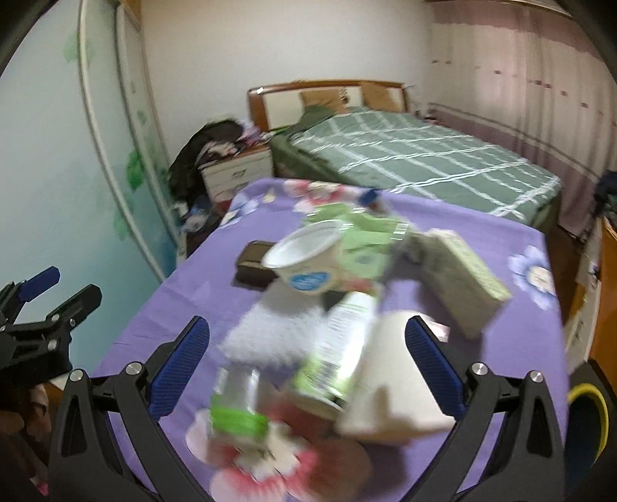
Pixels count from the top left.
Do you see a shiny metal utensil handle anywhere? Nope.
If I'm looking through this camera, how far away is the green-labelled bottle located at (339, 343)? [inches] Just the number. 7.1
